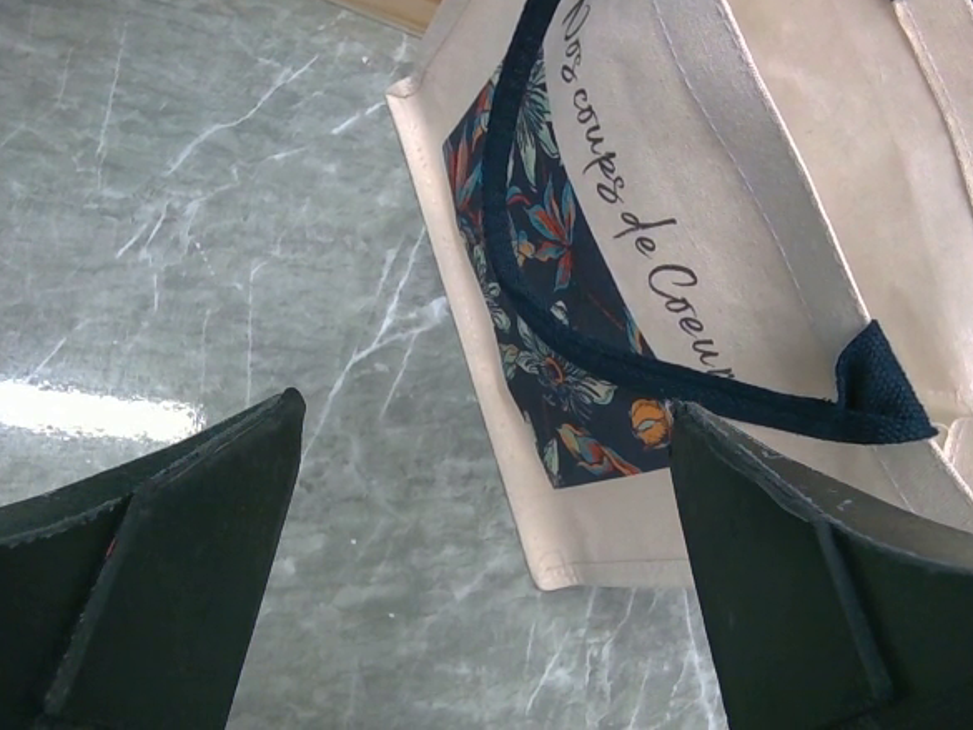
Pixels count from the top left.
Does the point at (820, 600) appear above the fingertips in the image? no
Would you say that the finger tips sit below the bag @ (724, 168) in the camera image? yes
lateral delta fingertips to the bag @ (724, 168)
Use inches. 3in to the right
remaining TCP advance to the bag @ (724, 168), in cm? 10cm
